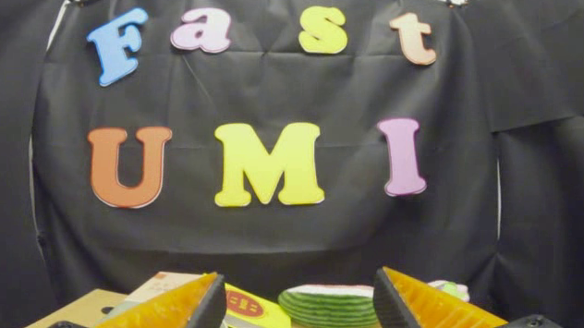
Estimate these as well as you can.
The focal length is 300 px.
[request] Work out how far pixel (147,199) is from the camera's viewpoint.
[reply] approximately 36.4 inches
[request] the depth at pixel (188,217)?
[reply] approximately 36.5 inches
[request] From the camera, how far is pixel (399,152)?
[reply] approximately 39.2 inches
